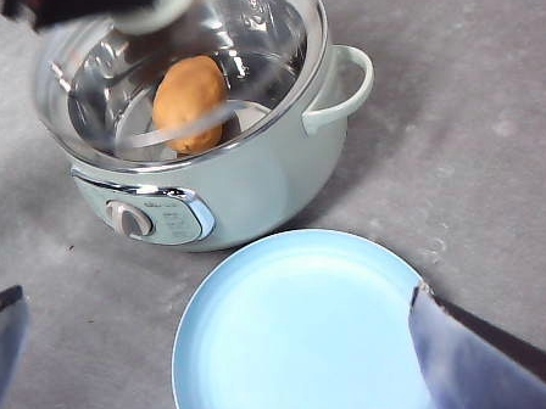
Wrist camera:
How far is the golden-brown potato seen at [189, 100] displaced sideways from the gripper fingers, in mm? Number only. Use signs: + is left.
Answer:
25
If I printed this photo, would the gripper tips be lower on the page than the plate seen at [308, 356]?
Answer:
no
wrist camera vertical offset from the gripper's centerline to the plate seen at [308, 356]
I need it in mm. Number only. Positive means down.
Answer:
185
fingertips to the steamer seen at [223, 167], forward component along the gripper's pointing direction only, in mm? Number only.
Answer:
246
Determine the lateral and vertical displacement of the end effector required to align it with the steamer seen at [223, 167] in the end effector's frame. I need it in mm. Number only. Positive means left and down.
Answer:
[-3, 47]
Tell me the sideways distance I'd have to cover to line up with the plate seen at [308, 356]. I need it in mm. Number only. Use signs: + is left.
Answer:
-66
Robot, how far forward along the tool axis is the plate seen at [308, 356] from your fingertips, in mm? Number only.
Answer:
220
